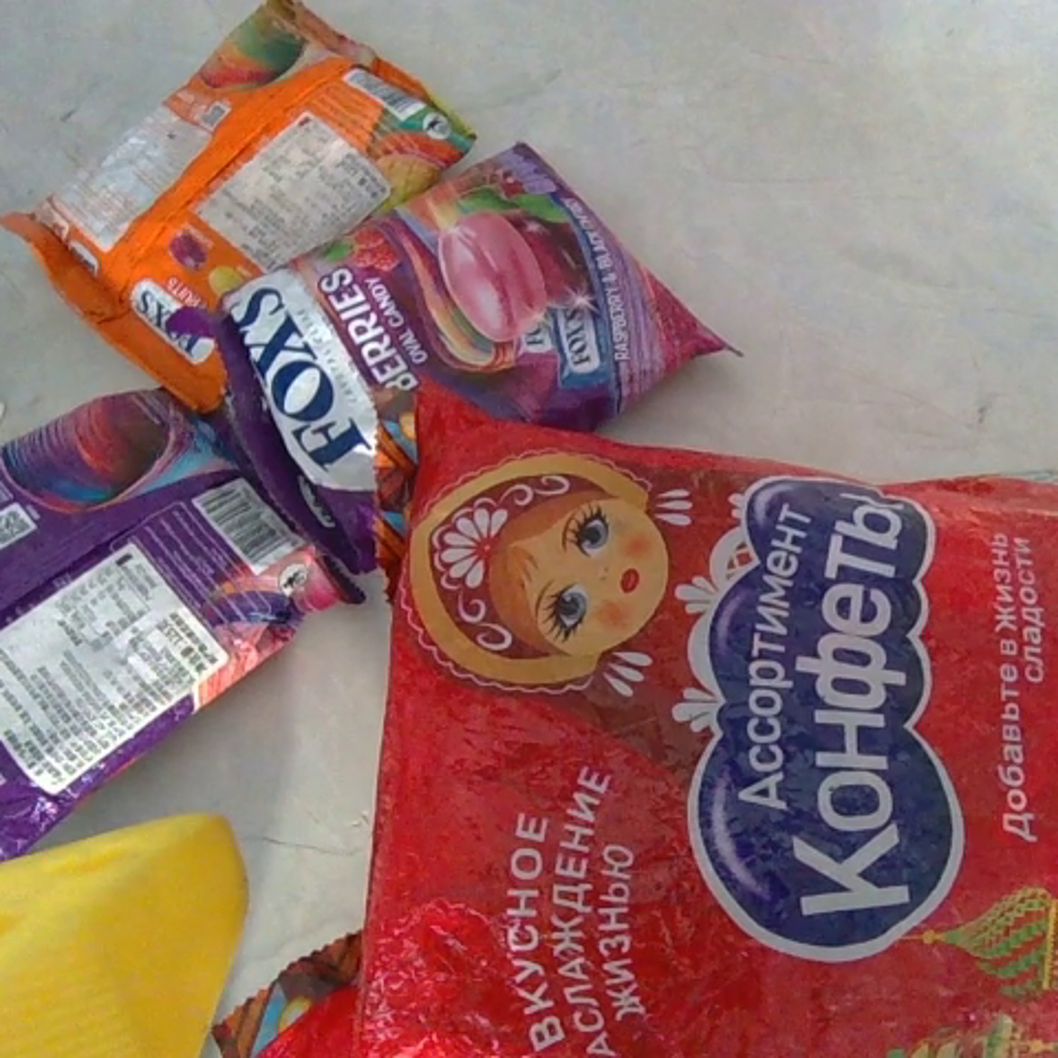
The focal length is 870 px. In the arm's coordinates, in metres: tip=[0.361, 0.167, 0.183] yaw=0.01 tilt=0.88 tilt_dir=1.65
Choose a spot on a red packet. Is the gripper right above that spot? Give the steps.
Red packet: at (799, 772)
Going straight down, the gripper lands at: (710, 886)
Offset right in the image ≈ 0.021 m
Offset up in the image ≈ 0.024 m
Image right, in the arm's axes = (cos(yaw), sin(yaw)) = (cos(0.01), sin(0.01)) = (1.000, 0.010)
Image up, in the arm's axes = (-sin(yaw), cos(yaw)) = (-0.010, 1.000)
Move = offset right · image right + offset up · image up = 0.021 · (1.000, 0.010) + 0.024 · (-0.010, 1.000) = (0.021, 0.024) m
Target = tip + move = (0.361, 0.167) + (0.021, 0.024) = (0.382, 0.191) m
Distance to move = √(0.021² + 0.024²) = 0.032 m
Lined up (within 0.02 m)? 0.032 ≥ 0.02, so no
